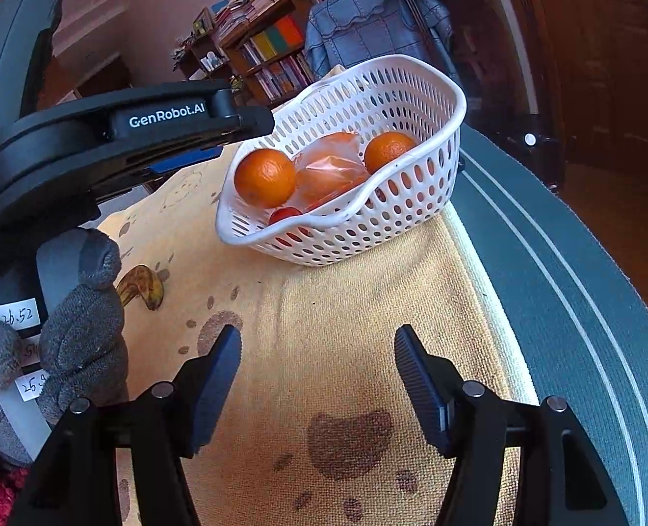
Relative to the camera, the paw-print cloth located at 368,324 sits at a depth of 16.1cm.
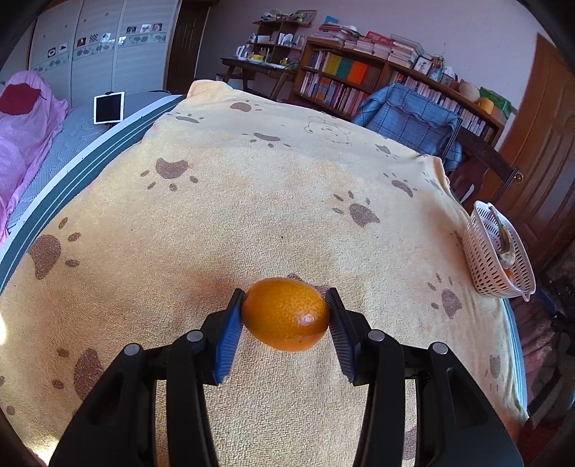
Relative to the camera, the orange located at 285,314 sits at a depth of 9.3cm.
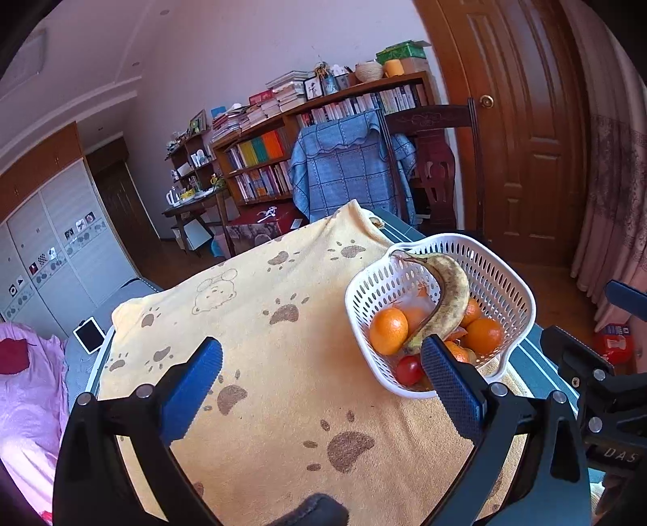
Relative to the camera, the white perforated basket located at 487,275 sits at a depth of 22.9cm.
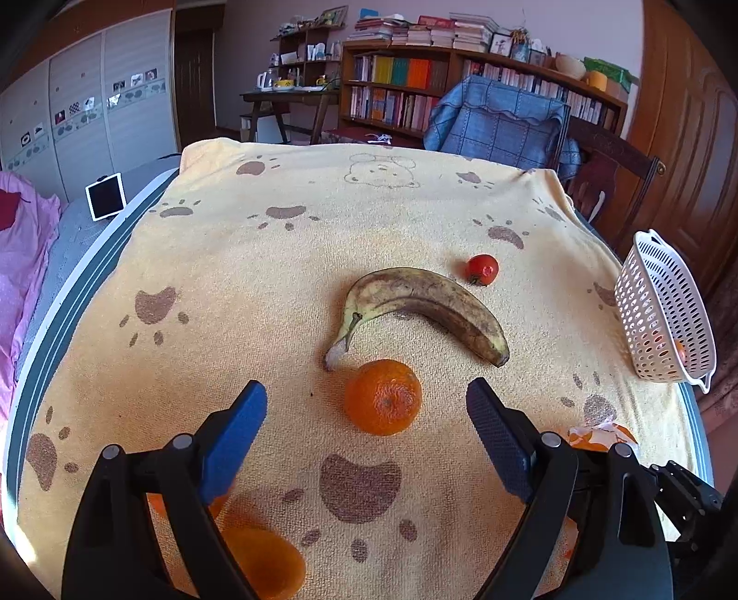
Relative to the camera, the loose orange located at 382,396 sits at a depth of 12.8cm.
